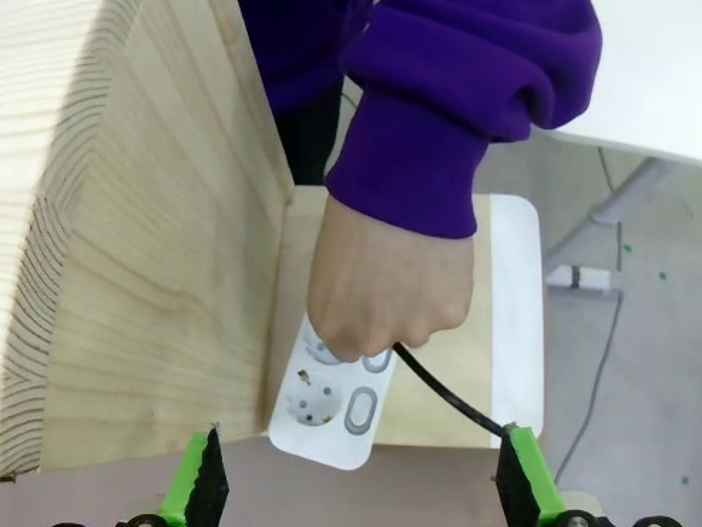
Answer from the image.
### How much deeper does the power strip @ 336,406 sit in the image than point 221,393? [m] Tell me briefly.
Roughly 0.048 m farther from the camera.

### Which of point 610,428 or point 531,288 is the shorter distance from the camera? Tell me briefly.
Point 531,288 is the nearer one.

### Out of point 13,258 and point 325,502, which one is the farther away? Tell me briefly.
Point 325,502 is the more distant one.

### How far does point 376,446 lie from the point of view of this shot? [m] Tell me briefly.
That's 0.402 m.

